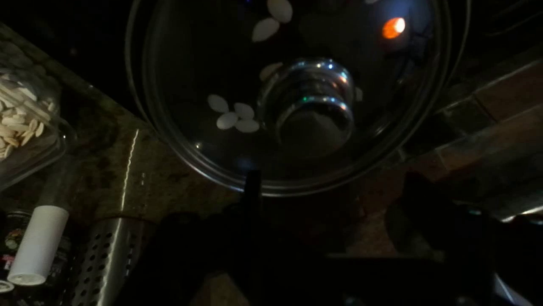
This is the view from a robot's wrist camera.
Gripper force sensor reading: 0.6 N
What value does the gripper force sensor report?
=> 0.6 N
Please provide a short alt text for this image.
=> A dimly lit view of a round glass object with pale, seed-like pieces, beside a clear container of similar pieces.
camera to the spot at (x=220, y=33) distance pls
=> 19.3 centimetres
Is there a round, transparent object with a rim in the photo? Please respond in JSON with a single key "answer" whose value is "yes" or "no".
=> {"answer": "yes"}
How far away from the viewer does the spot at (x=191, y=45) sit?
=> 18.8 centimetres
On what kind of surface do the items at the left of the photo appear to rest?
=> A dark, speckled countertop
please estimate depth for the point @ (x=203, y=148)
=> 24.0 centimetres
